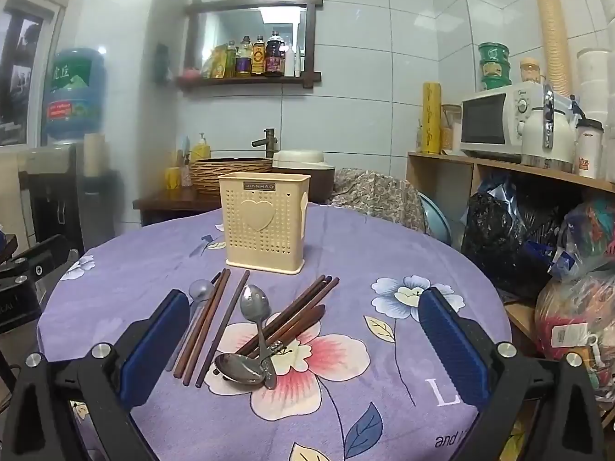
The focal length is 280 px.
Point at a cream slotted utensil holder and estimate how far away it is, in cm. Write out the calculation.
Position in the image: (263, 208)
Endpoints: (223, 220), (305, 224)
Size in pixels = sqrt((305 - 223)^2 + (224 - 220)^2) = 82 px
Real size ≈ 13.6 cm
Distance from the camera = focal length * real size / size in pixels = 280 * 13.6 / 82 = 46.4 cm
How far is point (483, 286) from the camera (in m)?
0.383
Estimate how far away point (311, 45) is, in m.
1.302
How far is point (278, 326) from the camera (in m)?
0.309
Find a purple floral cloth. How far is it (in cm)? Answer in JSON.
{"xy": [363, 419], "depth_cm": 18.0}
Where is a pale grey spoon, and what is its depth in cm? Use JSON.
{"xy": [253, 301], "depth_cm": 32.6}
